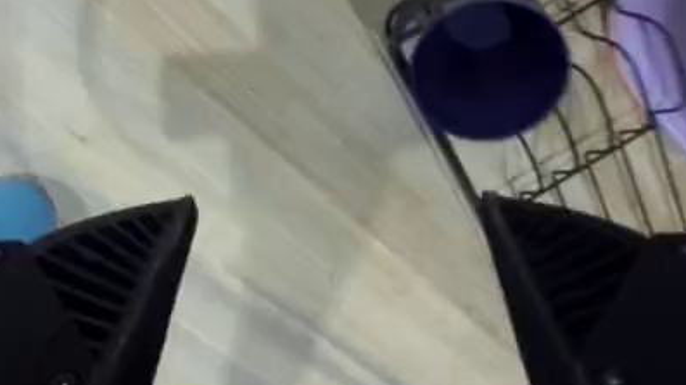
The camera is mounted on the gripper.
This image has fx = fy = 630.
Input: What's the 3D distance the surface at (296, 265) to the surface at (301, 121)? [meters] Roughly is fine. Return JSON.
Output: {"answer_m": 0.11}
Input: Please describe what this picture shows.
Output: The picture shows a robot gripper's open black fingers above a pale wood-grain surface, with a dark blue cup in a wire rack at the upper right, a light purple item beside it, and a bright blue object at the left edge.
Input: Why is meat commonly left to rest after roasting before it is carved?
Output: Resting allows the meat to retain more of its juices when it is carved.
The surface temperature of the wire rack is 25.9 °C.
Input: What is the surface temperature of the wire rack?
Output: The surface temperature of the wire rack is 25.9 °C.
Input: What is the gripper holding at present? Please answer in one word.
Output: Nothing
